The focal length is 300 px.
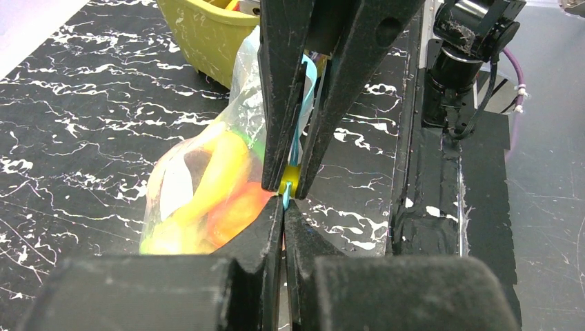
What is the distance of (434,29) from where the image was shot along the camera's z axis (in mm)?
388

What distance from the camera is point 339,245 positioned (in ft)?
1.110

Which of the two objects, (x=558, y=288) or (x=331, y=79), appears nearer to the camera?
(x=331, y=79)

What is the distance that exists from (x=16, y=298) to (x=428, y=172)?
0.508 meters

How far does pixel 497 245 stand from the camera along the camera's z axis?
326mm

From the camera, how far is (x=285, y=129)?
4.67 inches

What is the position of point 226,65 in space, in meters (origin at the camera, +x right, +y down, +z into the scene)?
(-0.080, -0.137, 0.394)

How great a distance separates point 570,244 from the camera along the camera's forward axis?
32.4 cm

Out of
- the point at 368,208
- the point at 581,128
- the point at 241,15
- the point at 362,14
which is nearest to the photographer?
the point at 362,14

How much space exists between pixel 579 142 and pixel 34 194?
0.738m

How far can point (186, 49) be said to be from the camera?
1.509 ft

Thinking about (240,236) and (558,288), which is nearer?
(240,236)

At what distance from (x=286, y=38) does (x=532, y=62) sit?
1.862ft

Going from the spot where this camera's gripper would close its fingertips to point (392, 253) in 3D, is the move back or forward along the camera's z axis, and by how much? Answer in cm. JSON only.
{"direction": "forward", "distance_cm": 18.3}

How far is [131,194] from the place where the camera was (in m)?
0.391

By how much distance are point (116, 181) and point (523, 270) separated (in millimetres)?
500

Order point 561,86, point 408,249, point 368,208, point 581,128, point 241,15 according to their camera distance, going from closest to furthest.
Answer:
point 241,15 < point 408,249 < point 368,208 < point 581,128 < point 561,86

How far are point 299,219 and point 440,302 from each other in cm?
8.2

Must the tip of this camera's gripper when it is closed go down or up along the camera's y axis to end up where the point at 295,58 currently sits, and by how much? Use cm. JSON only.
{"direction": "up", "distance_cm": 5.7}

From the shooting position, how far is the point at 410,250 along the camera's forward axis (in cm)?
33.3

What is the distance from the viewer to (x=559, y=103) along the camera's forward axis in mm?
430

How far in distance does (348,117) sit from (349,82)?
1.126 feet

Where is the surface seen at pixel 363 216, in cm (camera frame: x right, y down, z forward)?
(9.1, 5.7, 35.6)

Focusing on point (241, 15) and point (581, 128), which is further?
point (581, 128)

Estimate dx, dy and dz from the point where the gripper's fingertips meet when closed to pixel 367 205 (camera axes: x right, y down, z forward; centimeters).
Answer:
(10.0, 2.6, 21.4)

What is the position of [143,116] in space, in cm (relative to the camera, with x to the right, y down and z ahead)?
(-22.5, -8.1, 46.6)

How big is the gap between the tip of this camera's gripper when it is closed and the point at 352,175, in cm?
25.3
